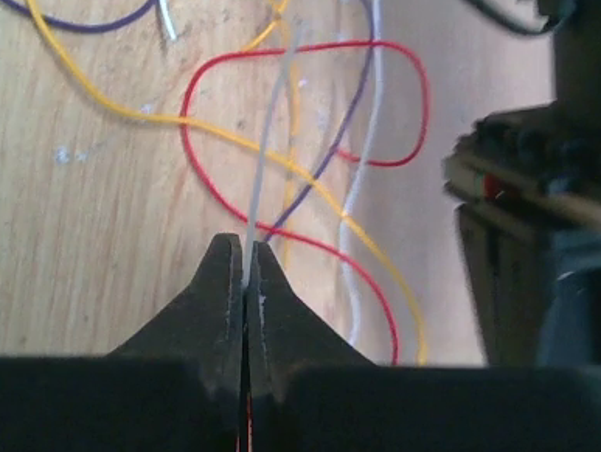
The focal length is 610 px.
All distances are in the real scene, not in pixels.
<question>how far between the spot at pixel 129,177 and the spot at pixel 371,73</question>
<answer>Estimated: 13.4 centimeters.</answer>
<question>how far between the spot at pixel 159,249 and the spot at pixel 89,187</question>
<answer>Estimated: 2.9 centimeters.</answer>
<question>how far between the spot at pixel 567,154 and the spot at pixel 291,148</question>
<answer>Estimated: 10.7 centimeters.</answer>
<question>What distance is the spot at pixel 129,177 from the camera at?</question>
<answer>I'd say 17.5 centimeters.</answer>
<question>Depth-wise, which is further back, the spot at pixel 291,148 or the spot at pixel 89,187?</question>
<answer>The spot at pixel 291,148, it's more distant.</answer>
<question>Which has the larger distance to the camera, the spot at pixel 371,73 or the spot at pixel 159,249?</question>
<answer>I'd go with the spot at pixel 371,73.</answer>
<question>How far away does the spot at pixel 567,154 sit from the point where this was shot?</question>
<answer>I'd say 14.3 centimeters.</answer>
